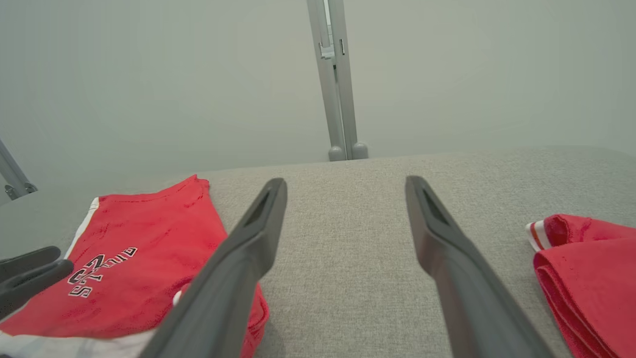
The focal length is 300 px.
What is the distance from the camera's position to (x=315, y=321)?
0.225 meters

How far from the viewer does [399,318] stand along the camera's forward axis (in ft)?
0.710

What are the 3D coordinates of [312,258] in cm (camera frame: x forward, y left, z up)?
(27.6, 0.5, -7.2)

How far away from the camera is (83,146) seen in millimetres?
834

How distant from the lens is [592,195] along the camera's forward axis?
0.291 m

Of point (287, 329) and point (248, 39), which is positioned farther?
point (248, 39)

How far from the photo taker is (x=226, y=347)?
0.064m

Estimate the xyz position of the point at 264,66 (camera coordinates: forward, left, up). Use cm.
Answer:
(68.3, 12.4, 25.9)

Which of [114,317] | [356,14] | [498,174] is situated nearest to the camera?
[114,317]

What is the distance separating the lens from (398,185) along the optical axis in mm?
357

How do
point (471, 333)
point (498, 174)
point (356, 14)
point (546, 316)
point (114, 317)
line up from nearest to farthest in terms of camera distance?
point (471, 333)
point (546, 316)
point (114, 317)
point (498, 174)
point (356, 14)

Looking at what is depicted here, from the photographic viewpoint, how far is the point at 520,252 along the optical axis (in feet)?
0.799

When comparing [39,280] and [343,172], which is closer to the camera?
[39,280]

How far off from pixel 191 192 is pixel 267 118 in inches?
15.15

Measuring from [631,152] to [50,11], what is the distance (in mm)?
1443

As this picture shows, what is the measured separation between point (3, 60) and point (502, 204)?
43.70 inches

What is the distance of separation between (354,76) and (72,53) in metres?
0.673

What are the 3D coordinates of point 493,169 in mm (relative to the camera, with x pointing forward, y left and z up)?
(360, -219, 12)

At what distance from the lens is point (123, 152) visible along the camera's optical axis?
830mm

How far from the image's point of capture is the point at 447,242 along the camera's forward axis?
0.080 meters

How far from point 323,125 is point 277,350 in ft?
1.914

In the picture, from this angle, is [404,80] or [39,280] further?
[404,80]

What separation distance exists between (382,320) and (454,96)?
0.608m
